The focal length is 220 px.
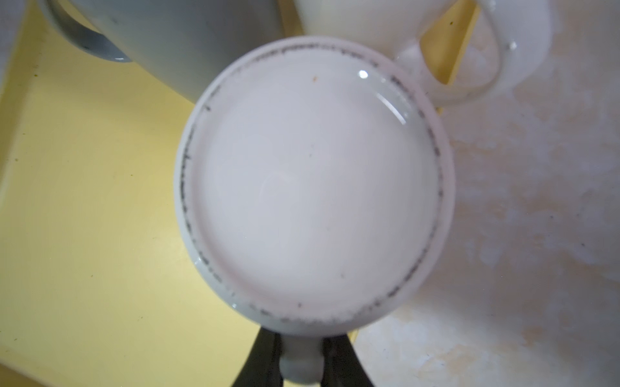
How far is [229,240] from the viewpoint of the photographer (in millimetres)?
61

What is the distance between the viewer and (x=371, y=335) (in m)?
0.146

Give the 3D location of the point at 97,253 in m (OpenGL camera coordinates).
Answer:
(-0.144, -0.046, -0.154)

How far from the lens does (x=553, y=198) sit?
0.138 metres

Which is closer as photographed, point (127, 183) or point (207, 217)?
point (207, 217)

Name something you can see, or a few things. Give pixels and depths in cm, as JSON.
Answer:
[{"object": "mug", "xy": [311, 174], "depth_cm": 6.1}]

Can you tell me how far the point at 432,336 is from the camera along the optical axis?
144 mm

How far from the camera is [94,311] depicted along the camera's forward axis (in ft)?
0.508

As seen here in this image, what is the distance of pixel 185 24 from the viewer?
2.95 inches

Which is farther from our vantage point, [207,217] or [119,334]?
[119,334]

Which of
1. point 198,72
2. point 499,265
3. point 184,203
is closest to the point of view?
point 184,203

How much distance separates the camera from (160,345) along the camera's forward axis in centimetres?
15.3

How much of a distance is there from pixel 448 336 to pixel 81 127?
0.284 metres

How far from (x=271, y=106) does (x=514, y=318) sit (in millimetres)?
196

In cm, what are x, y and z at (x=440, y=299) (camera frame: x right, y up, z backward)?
(9.3, -7.2, -14.3)

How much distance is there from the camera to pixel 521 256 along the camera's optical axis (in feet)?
0.460

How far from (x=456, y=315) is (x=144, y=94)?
252mm
